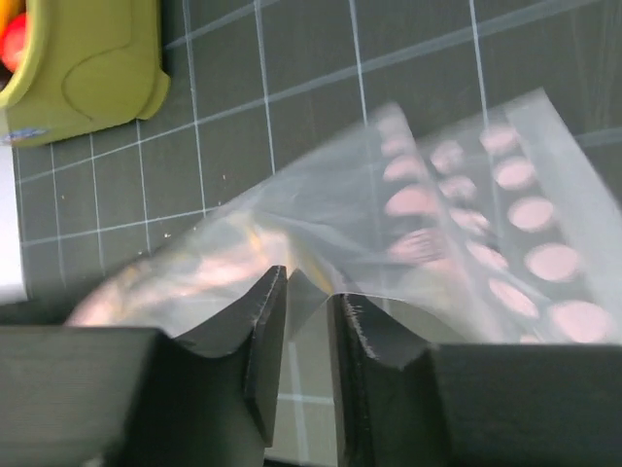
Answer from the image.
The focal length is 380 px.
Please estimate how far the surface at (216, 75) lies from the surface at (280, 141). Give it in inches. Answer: Estimated: 4.9 in.
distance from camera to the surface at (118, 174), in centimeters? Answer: That's 53.0 cm.
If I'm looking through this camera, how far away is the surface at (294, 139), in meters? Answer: 0.399 m.
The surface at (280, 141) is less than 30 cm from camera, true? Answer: No.
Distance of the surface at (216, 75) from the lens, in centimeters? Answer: About 44.6 cm from the camera.
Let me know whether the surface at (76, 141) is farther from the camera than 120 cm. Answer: No.
